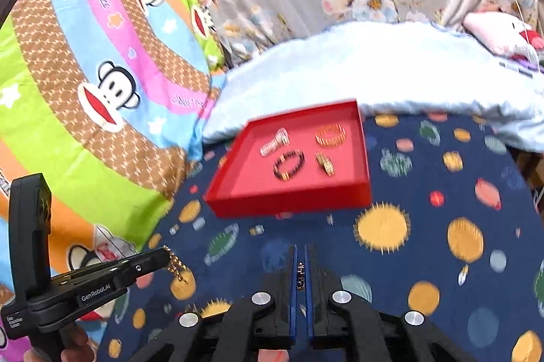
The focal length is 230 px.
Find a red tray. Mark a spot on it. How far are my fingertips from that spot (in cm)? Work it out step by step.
Where the fingertips would meet: at (303, 259), depth ≈ 12.9 cm
Red tray: at (300, 197), depth ≈ 29.8 cm
Forward = object depth - fingertip depth = 29.8 - 12.9 = 16.9 cm
Right of the fingertips ≈ -0.2 cm
Down from the fingertips ≈ -3.5 cm
Straight-line distance = √(forward² + right² + down²) = √(16.9² + (-0.2)² + (-3.5)²) = 17.3 cm
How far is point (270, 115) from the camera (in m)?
0.472
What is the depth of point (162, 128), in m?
0.535
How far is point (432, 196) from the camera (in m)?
0.279
